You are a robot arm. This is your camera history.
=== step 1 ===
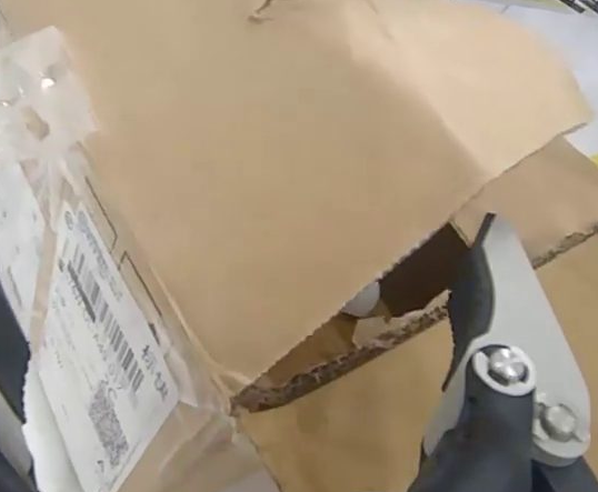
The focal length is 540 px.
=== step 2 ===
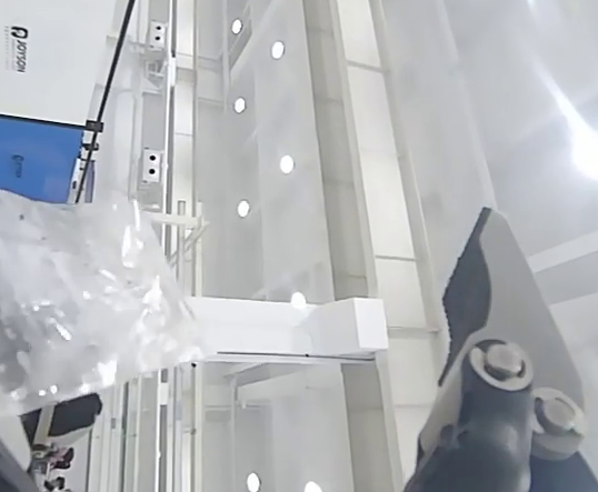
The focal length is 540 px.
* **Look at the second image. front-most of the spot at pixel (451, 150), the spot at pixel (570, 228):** the spot at pixel (570, 228)
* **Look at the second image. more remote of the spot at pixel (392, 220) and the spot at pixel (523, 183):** the spot at pixel (392, 220)
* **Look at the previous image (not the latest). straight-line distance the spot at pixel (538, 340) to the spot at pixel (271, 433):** 2.6 inches
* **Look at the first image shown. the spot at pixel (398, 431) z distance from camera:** 6.0 inches
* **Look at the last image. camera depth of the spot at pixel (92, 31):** 95.8 inches
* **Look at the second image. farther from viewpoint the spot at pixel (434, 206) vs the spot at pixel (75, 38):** the spot at pixel (434, 206)
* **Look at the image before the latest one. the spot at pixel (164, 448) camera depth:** 6.4 inches
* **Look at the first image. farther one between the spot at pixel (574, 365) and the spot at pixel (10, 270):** the spot at pixel (10, 270)
